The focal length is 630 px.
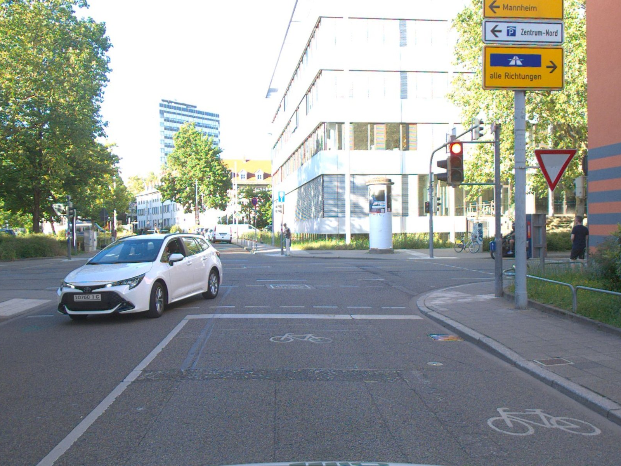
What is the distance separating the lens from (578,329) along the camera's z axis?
29.7ft

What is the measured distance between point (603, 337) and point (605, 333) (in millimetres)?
316

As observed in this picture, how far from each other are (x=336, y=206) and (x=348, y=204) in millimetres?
4011

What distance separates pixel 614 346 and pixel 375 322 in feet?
13.1

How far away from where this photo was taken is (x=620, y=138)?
16.0m

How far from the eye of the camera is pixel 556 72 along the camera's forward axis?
1124 cm

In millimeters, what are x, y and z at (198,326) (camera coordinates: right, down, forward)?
(-1778, 1419, 9958)

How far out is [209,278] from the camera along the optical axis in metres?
13.6

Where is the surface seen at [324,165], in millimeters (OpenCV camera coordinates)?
(1067, -4809, 46987)

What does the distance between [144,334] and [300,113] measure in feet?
170

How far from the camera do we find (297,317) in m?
11.0

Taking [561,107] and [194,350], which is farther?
[561,107]

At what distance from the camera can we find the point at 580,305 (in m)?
10.2

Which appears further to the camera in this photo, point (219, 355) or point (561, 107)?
point (561, 107)

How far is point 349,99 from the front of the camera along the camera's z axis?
142ft

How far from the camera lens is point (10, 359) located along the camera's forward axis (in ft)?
26.3

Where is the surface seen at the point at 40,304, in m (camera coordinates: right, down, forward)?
(-6.13, 1.55, 14.21)

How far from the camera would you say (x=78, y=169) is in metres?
44.7

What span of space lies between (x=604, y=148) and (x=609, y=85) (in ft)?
5.14

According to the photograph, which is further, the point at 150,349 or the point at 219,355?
the point at 150,349

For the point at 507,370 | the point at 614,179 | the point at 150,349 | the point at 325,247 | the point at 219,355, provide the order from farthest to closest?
the point at 325,247 → the point at 614,179 → the point at 150,349 → the point at 219,355 → the point at 507,370

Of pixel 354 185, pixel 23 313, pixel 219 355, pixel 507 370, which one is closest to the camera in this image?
pixel 507 370

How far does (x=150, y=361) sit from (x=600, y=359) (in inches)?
207
